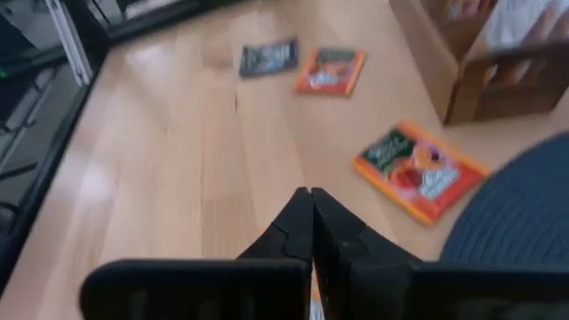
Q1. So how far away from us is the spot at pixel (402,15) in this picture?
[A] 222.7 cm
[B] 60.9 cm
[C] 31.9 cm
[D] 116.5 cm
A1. [C]

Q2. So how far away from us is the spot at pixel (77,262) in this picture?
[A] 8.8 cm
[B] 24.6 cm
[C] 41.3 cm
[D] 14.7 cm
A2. [B]

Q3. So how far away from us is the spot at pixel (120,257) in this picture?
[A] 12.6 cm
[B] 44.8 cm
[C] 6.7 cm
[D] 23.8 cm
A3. [D]

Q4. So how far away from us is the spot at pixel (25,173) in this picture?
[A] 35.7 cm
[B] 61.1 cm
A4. [A]

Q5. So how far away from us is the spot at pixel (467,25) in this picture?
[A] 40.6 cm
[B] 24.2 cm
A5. [B]

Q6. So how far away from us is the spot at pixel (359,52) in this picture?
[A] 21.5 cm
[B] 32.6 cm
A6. [B]

